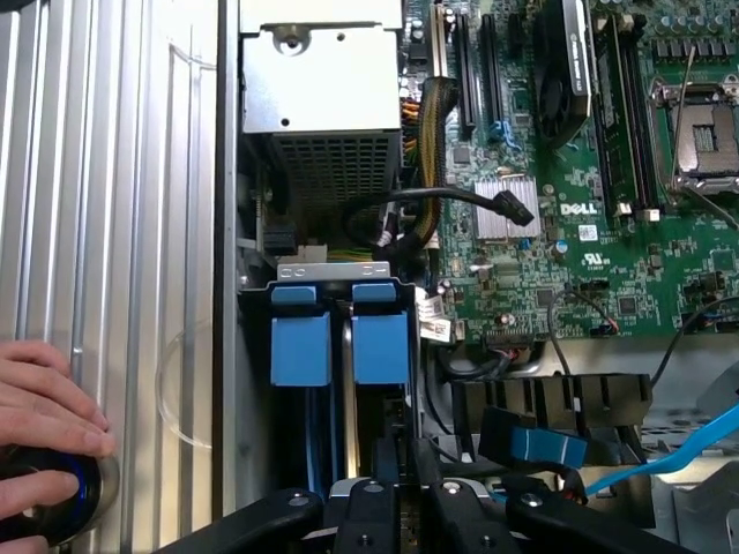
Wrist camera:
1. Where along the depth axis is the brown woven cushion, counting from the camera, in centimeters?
I don't see a brown woven cushion.
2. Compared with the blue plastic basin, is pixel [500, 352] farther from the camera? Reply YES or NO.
I don't see the blue plastic basin anywhere in the frame.
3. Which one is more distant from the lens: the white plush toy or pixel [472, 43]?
I can't find the white plush toy in this picture.
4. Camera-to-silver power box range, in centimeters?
Roughly 18.1 cm.
